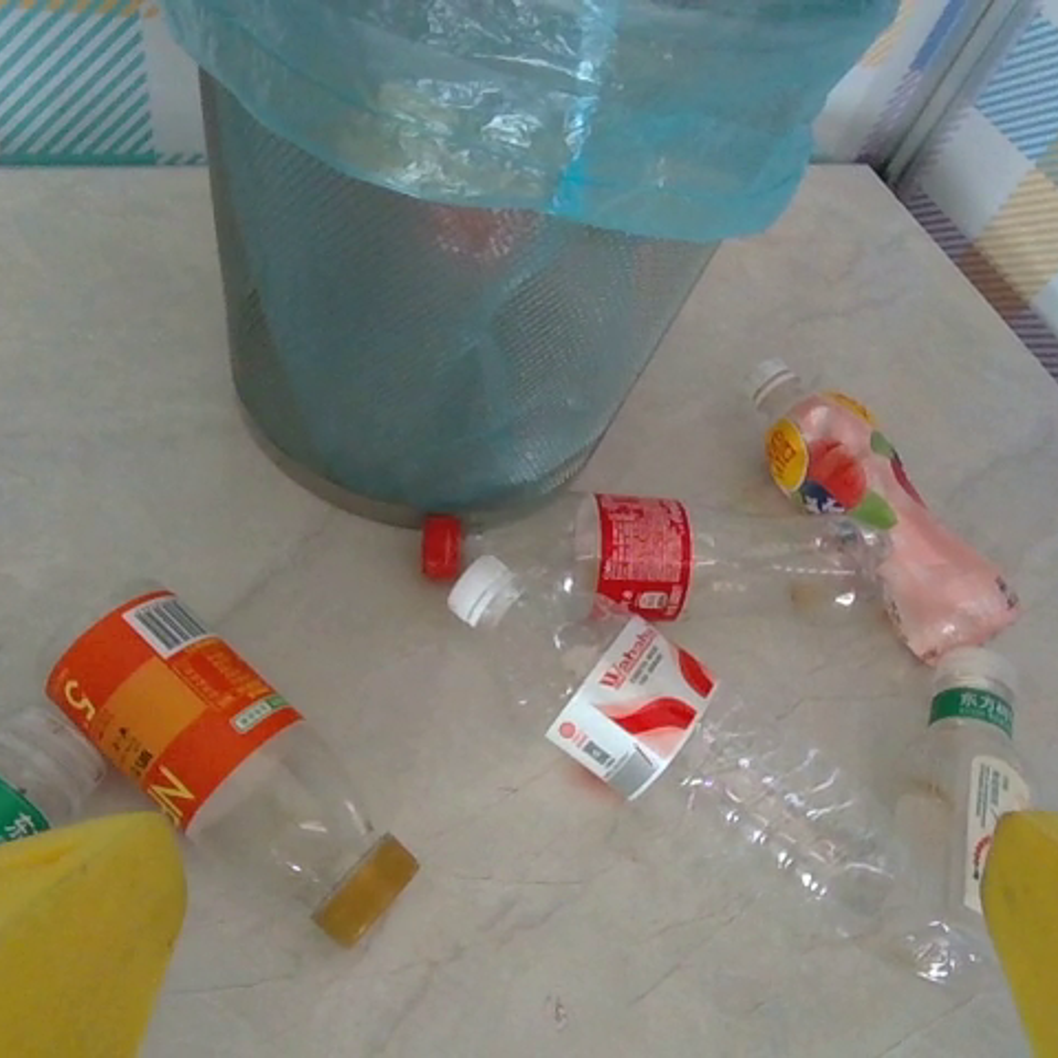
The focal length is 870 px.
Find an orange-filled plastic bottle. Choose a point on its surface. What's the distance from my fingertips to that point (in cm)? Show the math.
Where the fingertips would meet: at (583, 859), depth ≈ 9.3 cm
Orange-filled plastic bottle: at (159, 693), depth ≈ 30.7 cm
Forward = object depth - fingertip depth = 30.7 - 9.3 = 21.4 cm
Right of the fingertips ≈ -14.9 cm
Down from the fingertips ≈ 2.2 cm
Distance = √(forward² + right² + down²) = √(21.4² + (-14.9)² + 2.2²) = 26.2 cm
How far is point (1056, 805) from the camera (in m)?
0.47
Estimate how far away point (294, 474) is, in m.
0.44
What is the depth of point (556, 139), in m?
0.24
